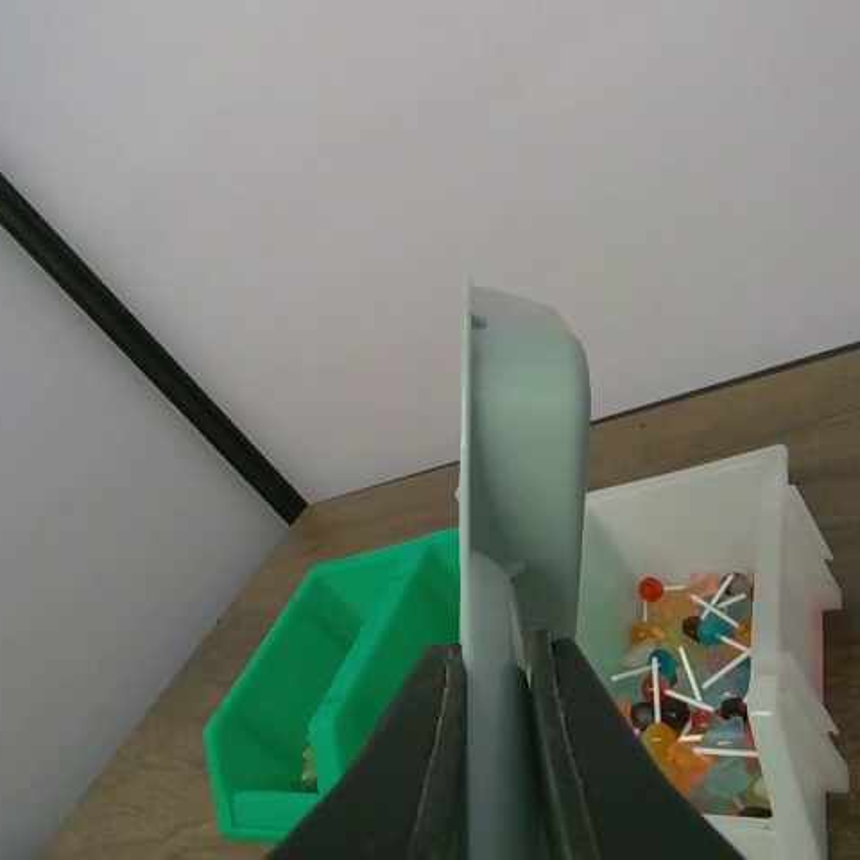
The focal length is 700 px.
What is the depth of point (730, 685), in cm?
32.0
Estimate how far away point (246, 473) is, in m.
0.92
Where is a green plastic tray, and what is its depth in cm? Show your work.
Pixel: (391, 617)
Endpoints: (217, 802), (446, 531)
Span in pixels = sqrt((446 - 217)^2 + (802 - 531)^2) = 355 px
Actual span ≈ 21.9 cm
Distance from the camera = focal length * actual span / span in pixels = 700 * 21.9 / 355 = 43.2 cm
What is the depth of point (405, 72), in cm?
52.4
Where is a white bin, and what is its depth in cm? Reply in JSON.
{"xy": [730, 515], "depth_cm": 35.5}
